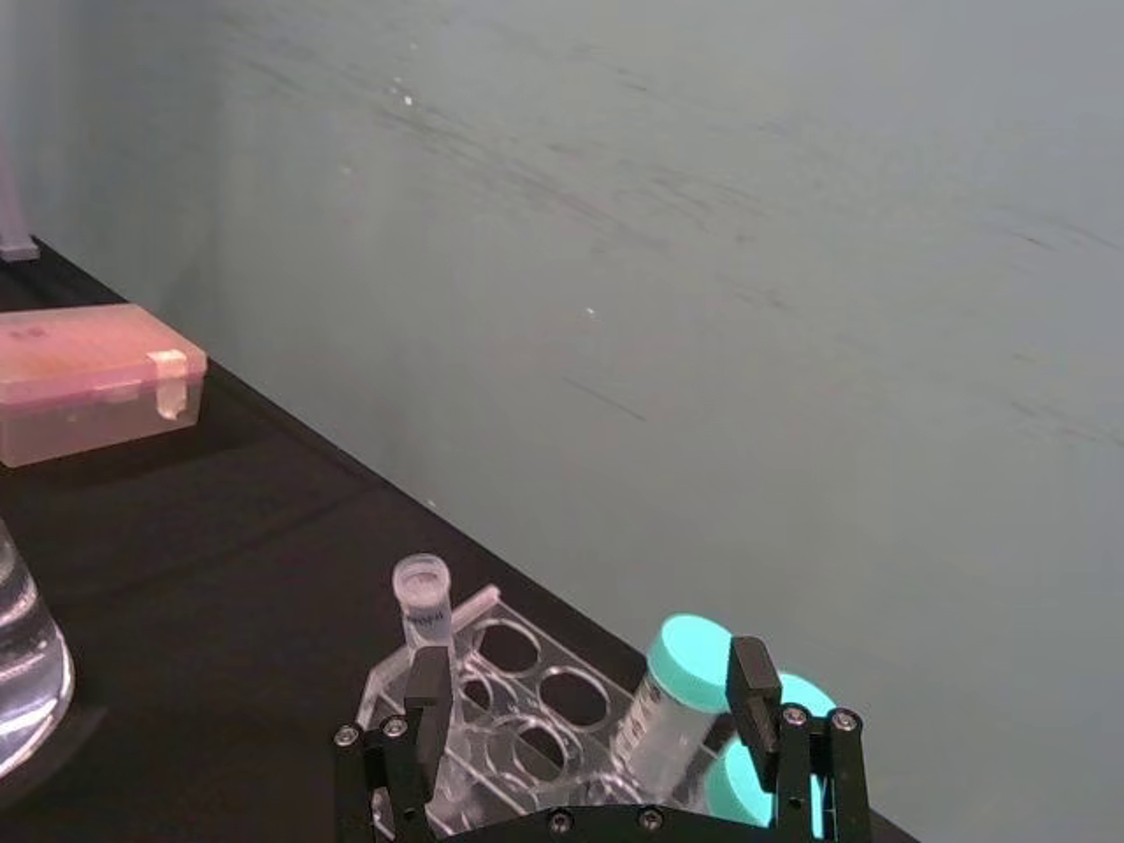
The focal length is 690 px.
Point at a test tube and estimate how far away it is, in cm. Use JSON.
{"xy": [680, 694], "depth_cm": 23.0}
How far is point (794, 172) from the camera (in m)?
0.629
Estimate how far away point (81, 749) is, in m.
0.268
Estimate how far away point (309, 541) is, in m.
0.409
